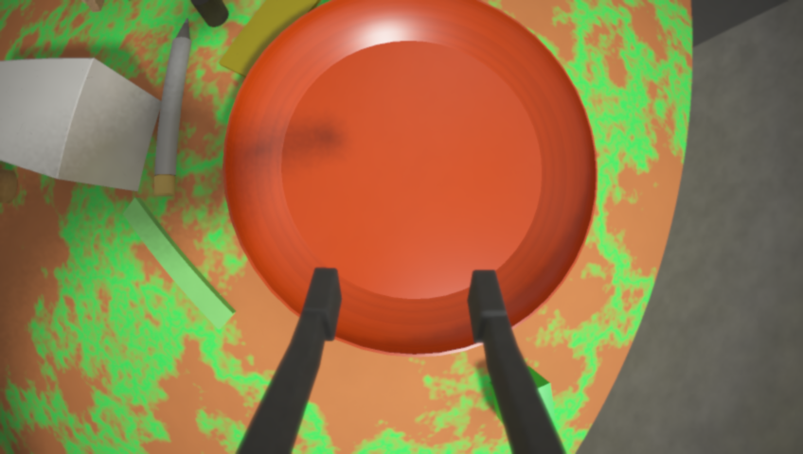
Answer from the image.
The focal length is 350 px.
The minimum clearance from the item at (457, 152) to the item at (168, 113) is 0.05 m.
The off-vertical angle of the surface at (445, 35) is 54 deg.
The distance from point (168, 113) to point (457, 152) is 0.19 m.
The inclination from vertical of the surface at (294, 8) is 90 deg.
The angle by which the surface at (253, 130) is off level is 44 deg.
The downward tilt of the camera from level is 83 deg.
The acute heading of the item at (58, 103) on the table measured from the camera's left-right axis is 13 deg.
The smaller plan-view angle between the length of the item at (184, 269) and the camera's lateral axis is 45 deg.
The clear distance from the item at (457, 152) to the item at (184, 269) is 0.04 m.
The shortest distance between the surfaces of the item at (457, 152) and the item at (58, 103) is 0.07 m.
